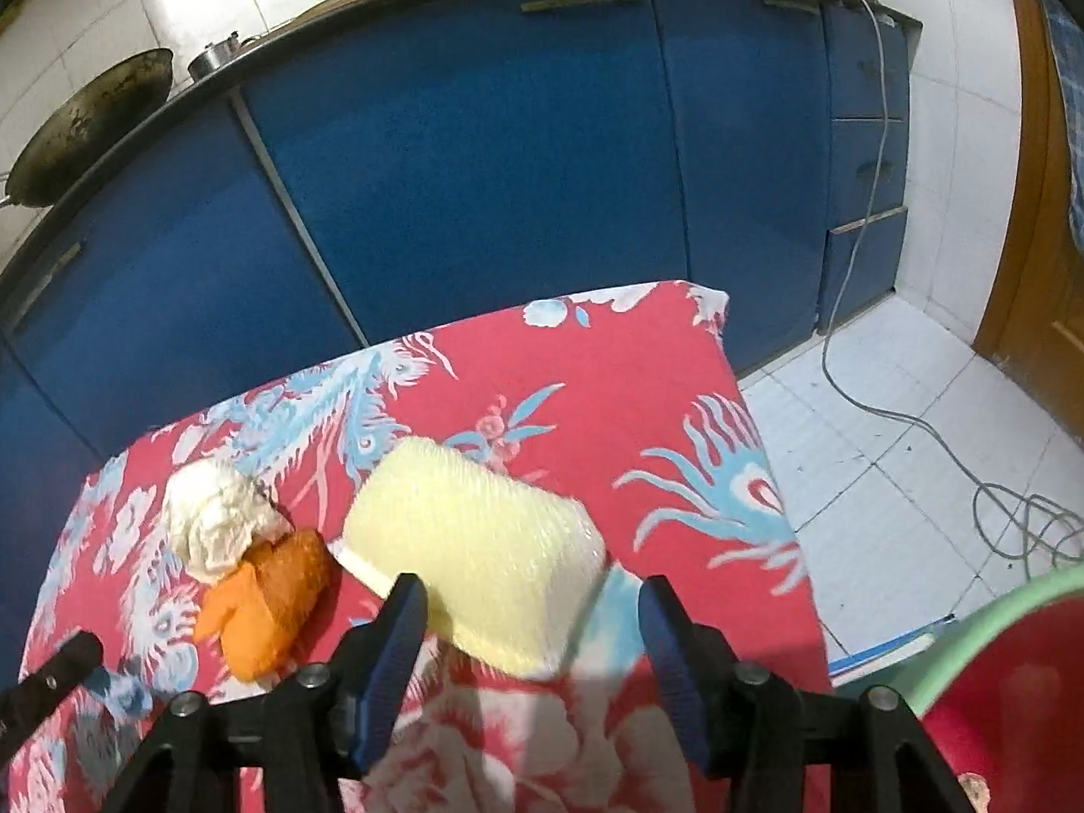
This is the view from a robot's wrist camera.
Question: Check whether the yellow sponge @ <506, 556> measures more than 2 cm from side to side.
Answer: yes

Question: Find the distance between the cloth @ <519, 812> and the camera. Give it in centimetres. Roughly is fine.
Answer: 10

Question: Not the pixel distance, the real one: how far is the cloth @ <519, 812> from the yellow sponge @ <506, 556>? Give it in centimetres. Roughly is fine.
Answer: 7

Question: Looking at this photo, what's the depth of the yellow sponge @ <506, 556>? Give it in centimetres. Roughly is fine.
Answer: 12

